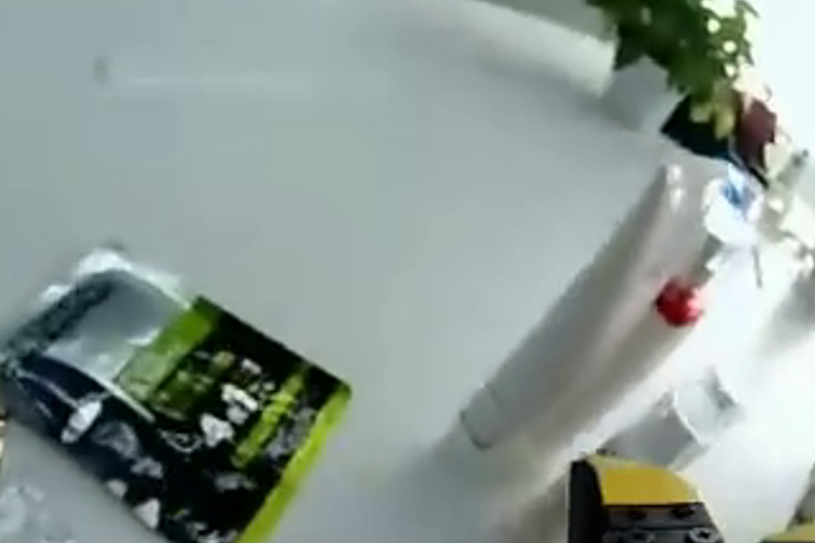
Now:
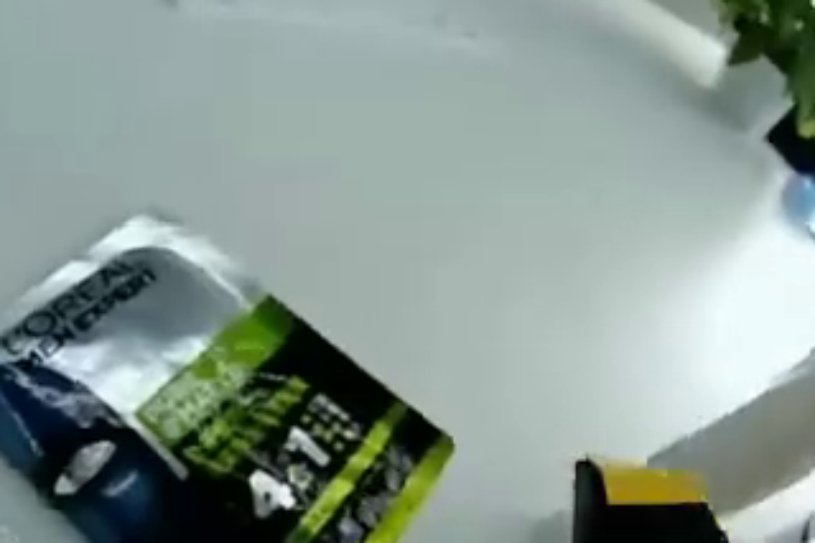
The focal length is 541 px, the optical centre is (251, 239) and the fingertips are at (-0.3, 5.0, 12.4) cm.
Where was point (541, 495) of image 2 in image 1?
[433, 425]
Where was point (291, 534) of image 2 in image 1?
[234, 455]
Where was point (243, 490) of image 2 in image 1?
[195, 427]
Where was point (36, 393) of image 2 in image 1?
[40, 376]
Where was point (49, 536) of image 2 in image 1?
[61, 471]
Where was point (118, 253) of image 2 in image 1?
[86, 276]
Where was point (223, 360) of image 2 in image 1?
[171, 342]
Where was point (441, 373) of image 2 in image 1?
[350, 339]
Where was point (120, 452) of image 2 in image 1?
[105, 409]
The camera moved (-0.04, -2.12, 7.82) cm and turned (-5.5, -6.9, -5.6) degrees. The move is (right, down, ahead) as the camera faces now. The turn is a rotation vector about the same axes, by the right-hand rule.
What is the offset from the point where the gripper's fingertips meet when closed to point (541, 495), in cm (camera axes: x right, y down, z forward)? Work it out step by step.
Same point in image 1: (433, 425)
Lens distortion: too large to triangulate
Depth by eye: about 17.7 cm
Right of the camera: about 11.7 cm
Down from the camera: about 10.3 cm
From the fingertips = (right, down, depth) - fingertips = (11.7, 10.3, 17.7) - (-0.3, 5.0, 12.4) = (12.0, 5.3, 5.3) cm
If I closed now, would that point be between the fingertips? no
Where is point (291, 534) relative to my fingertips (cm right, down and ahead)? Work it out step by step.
Same point in image 1: (234, 455)
Lens distortion: too large to triangulate
Depth by eye: about 15.5 cm
Right of the camera: about 1.3 cm
Down from the camera: about 9.5 cm
From the fingertips = (right, down, depth) - fingertips = (1.3, 9.5, 15.5) - (-0.3, 5.0, 12.4) = (1.6, 4.5, 3.1) cm
If I closed now, would that point be between the fingertips? no
